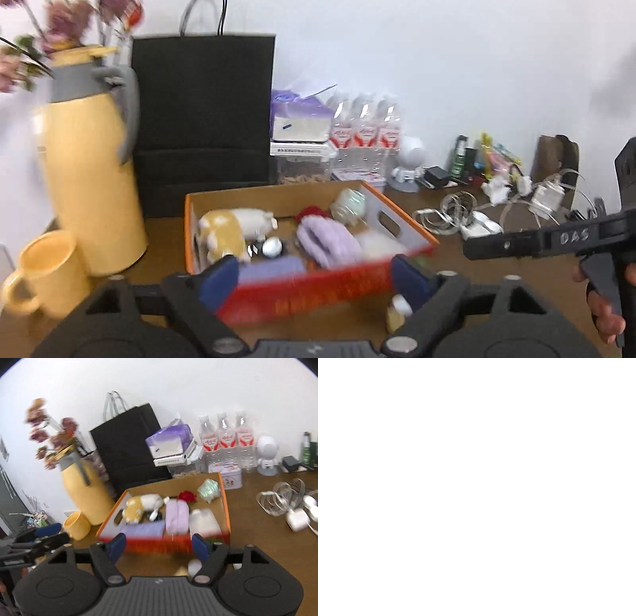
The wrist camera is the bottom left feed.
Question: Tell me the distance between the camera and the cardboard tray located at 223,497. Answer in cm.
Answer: 31.0 cm.

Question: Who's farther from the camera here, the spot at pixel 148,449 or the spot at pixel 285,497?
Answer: The spot at pixel 148,449.

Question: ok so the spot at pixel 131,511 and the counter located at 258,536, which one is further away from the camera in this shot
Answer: The spot at pixel 131,511.

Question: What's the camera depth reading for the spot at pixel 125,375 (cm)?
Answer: 38.1 cm.

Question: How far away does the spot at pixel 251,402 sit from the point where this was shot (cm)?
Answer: 33.2 cm.

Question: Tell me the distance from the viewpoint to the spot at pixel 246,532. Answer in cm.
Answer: 28.9 cm.

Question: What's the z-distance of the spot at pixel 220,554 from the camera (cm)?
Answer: 7.8 cm.

